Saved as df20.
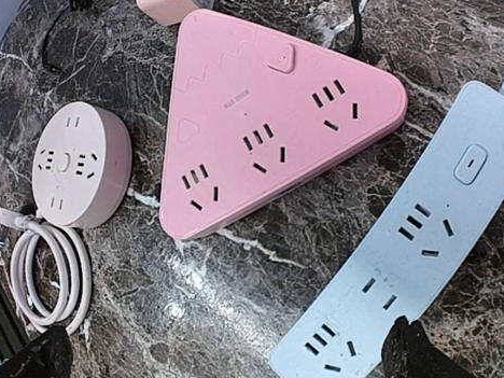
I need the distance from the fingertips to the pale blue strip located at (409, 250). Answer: About 3.8 inches straight-line.
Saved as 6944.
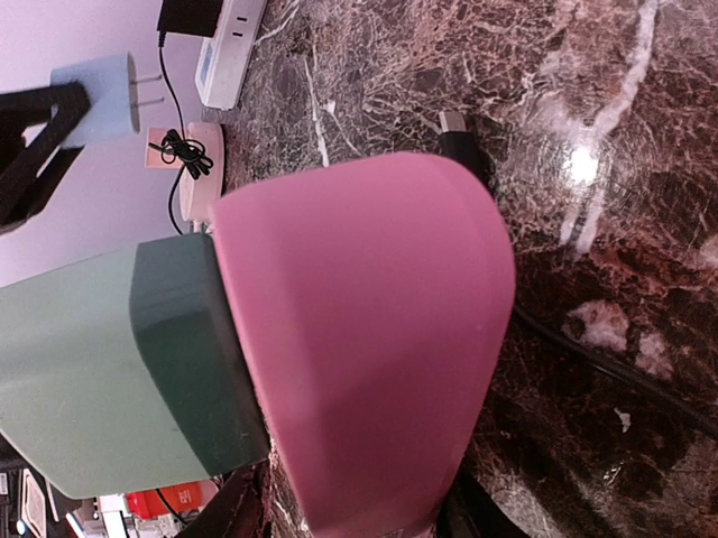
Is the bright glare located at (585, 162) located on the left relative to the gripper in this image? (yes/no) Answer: No.
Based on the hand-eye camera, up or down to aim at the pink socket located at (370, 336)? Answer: Move up in the image.
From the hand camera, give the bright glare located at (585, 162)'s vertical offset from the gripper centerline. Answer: Moving 3.0 inches up aligns it.
